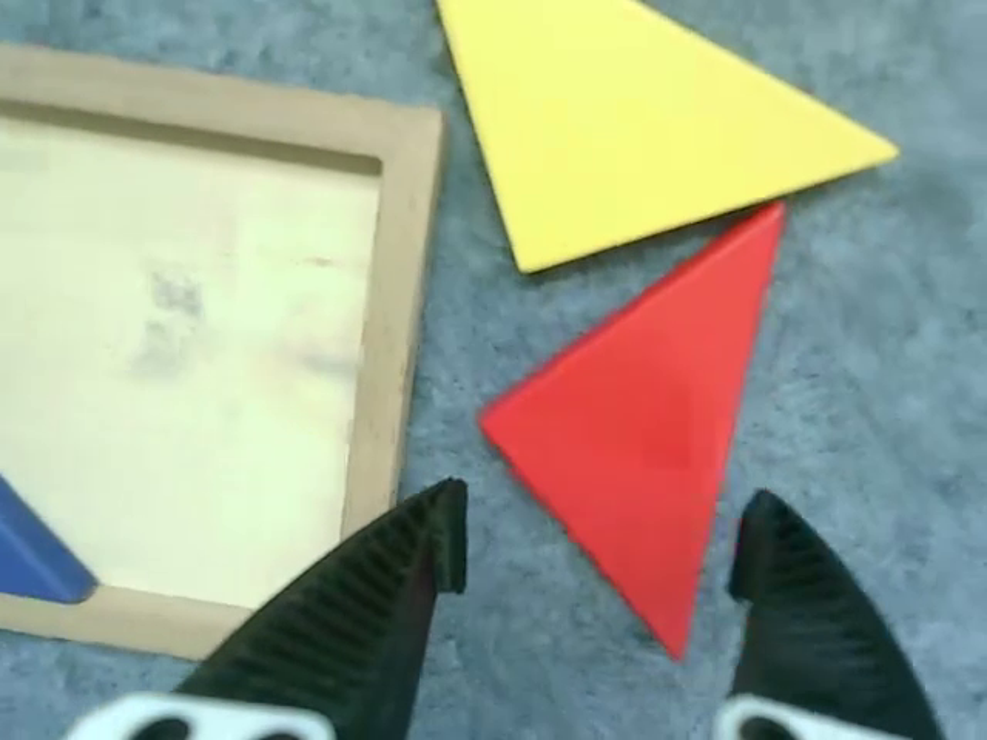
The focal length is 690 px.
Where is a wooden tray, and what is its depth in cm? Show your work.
Pixel: (213, 238)
Edge pixels: (148, 650), (223, 78)
Size in pixels = √((223 − 148)² + (650 − 78)²) = 577 px
Actual size ≈ 12.0 cm
Distance = focal length × actual size ÷ size in pixels = 690 × 12.0 ÷ 577 = 14.4 cm
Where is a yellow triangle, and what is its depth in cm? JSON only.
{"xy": [625, 130], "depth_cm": 12.1}
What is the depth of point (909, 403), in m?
0.141
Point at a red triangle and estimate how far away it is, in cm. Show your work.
Pixel: (619, 430)
Edge pixels: (522, 383), (731, 431)
Size in pixels = √((731 − 522)² + (431 − 383)²) = 214 px
Actual size ≈ 4.2 cm
Distance = focal length × actual size ÷ size in pixels = 690 × 4.2 ÷ 214 = 13.5 cm
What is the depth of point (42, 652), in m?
0.165
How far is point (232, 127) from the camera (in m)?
0.123
